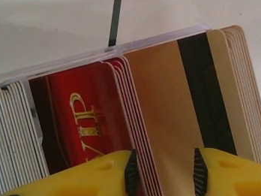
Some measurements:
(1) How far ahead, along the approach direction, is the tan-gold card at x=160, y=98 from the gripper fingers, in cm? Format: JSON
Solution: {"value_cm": 1.7}
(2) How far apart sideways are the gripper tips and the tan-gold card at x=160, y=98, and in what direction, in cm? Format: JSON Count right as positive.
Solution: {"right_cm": -0.2}
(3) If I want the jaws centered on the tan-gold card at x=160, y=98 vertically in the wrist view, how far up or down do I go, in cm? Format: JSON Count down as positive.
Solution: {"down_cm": -1.4}
